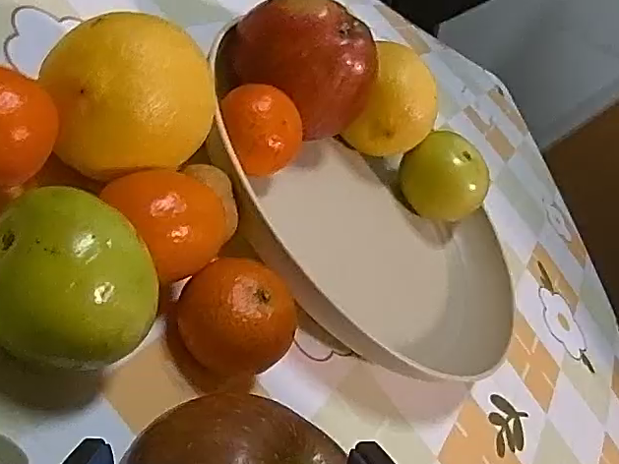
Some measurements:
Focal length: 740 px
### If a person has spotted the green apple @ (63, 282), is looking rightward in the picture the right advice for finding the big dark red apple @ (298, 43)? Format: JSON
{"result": "yes"}

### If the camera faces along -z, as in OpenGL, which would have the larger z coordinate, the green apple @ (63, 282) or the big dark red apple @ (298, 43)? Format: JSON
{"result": "the green apple"}

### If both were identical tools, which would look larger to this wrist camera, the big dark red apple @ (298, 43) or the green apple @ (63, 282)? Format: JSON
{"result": "the green apple"}

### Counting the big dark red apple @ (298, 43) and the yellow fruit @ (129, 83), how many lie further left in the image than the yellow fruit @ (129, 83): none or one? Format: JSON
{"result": "none"}

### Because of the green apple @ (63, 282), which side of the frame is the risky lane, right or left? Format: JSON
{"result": "left"}

